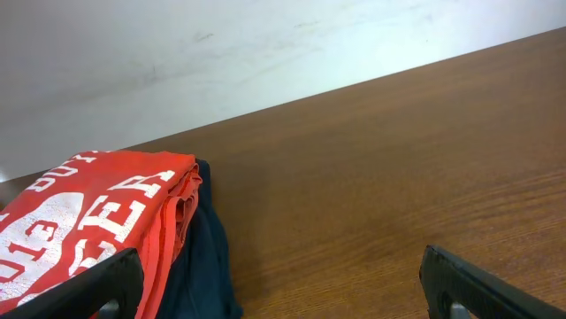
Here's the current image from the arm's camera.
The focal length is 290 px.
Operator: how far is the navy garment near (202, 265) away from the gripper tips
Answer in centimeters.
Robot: 18.1 cm.
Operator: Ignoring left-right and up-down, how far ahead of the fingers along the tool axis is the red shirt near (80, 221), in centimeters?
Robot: 11.7 cm.
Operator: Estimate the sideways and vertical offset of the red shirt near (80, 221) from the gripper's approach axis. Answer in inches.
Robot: 6.6 in left and 3.0 in down.
